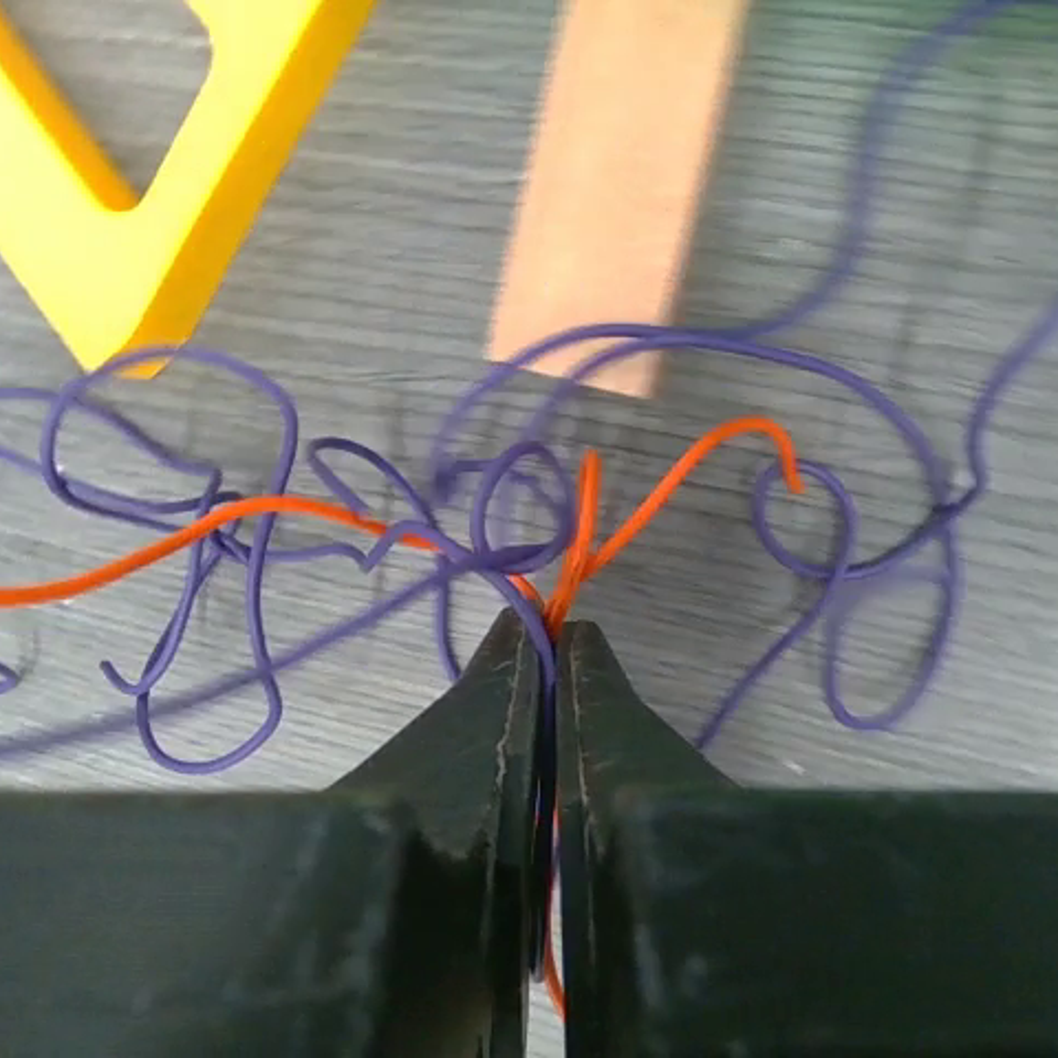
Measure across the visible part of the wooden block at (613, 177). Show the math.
Real size: about 2.6 cm
Edges: (530, 159), (700, 197)
Apparent size = sqrt((700 - 530)^2 + (197 - 159)^2) = 174 px
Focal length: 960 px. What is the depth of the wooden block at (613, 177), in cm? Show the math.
Depth = focal length * real size / apparent size = 960 * 2.6 / 174 = 14.3 cm
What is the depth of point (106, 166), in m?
0.168
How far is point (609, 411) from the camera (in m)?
0.155
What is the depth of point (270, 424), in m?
0.171
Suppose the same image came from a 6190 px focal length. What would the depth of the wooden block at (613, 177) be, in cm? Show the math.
Depth = focal length * real size / apparent size = 6190 * 2.6 / 174 = 92.5 cm
